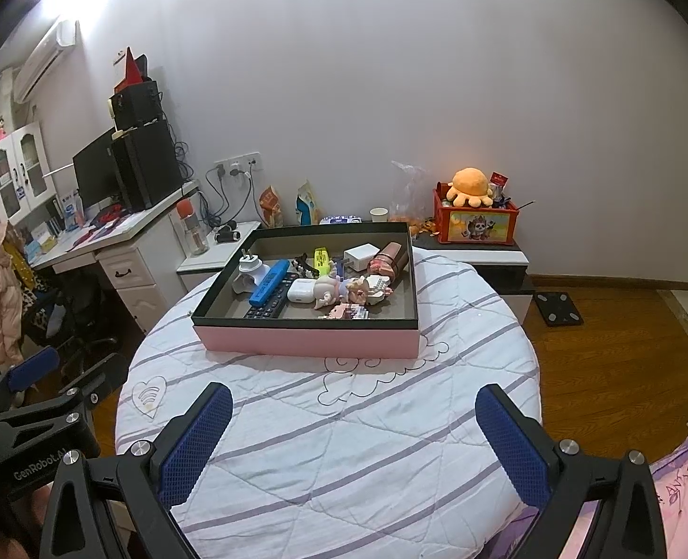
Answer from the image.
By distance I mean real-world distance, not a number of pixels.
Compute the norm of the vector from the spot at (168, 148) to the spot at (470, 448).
around 150.0 centimeters
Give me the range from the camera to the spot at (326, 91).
around 101.7 centimeters
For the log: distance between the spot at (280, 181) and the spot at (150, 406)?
around 116.3 centimeters
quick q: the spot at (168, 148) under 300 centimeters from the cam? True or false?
true
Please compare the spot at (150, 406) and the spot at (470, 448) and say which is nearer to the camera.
the spot at (470, 448)
